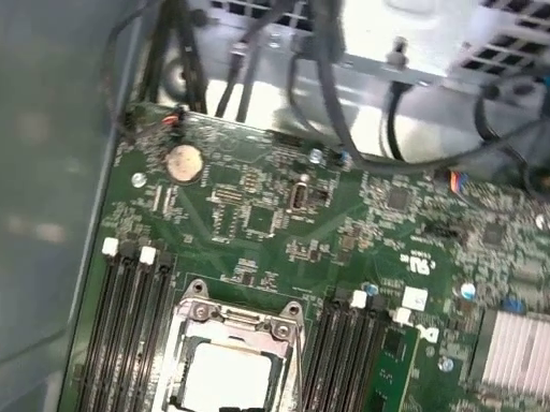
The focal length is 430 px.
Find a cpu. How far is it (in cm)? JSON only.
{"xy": [226, 377], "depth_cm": 23.4}
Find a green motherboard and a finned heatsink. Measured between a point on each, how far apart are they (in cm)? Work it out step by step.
Green motherboard: at (251, 214), depth ≈ 24.1 cm
Finned heatsink: at (521, 349), depth ≈ 23.3 cm
Offset across the image ≈ 16.6 cm
Depth offset = 24.1 − 23.3 = 0.8 cm
Distance = √(offset across the image² + depth offset²) = √(16.6² + 0.8²) = 16.6 cm
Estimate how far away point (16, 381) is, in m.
0.185
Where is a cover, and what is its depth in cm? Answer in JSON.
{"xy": [236, 315], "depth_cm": 23.6}
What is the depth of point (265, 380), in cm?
23.5
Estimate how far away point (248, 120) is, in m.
0.254
